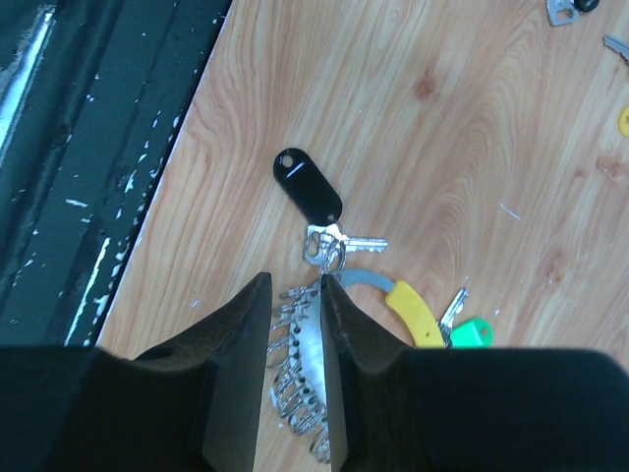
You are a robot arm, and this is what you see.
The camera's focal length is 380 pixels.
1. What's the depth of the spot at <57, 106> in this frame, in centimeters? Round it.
17 centimeters
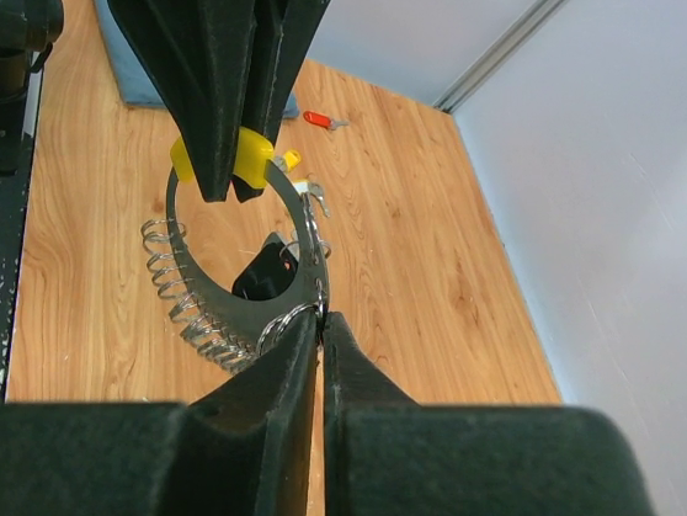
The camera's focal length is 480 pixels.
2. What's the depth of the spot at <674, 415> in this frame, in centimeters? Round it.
63 centimeters
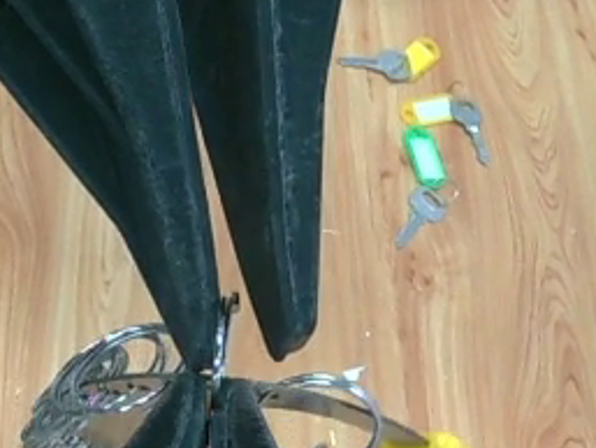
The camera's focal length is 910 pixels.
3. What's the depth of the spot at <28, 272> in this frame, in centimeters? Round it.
49 centimeters
